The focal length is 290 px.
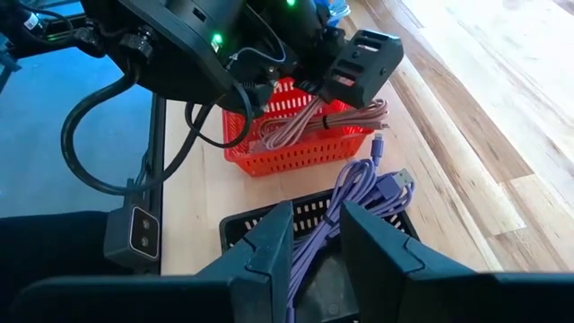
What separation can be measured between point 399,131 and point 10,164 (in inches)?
75.96

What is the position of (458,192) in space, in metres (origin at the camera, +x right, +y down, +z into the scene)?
(0.176, 0.032, 0.305)

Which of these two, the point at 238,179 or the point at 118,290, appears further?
the point at 238,179

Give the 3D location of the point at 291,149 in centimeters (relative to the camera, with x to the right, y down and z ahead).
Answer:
(-0.1, -1.3, 29.3)

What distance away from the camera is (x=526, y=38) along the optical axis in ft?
1.389

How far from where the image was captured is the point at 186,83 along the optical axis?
6.34 inches

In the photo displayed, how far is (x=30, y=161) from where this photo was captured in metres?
1.467

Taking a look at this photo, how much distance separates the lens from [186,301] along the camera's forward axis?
1.39 inches

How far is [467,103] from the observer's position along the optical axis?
368 millimetres

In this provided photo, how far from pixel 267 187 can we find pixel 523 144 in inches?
11.65

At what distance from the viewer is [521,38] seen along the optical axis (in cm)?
42.5

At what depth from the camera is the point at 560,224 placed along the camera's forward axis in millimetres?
278

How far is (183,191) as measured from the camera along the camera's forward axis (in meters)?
0.339

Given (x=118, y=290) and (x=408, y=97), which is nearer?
(x=118, y=290)

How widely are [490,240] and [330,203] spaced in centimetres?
16.4

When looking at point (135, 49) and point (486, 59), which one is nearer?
point (135, 49)

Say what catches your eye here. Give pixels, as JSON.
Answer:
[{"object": "purple cable", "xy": [354, 193]}]

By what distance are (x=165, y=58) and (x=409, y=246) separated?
0.455 feet
